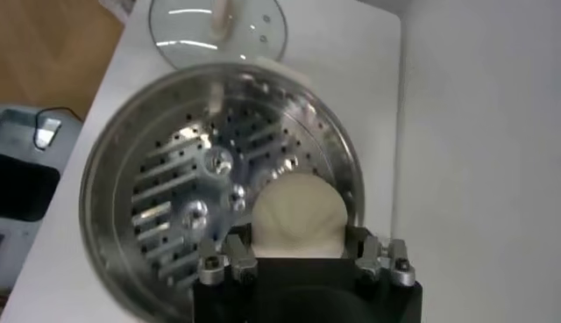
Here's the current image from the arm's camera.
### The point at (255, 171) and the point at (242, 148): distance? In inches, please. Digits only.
1.4

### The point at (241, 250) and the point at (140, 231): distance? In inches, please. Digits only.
8.9

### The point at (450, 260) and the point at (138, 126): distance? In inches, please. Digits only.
18.4

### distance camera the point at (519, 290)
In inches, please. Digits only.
12.5

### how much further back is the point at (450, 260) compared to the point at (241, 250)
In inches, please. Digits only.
9.8

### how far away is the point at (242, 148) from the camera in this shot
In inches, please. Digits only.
15.2

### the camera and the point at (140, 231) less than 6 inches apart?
No

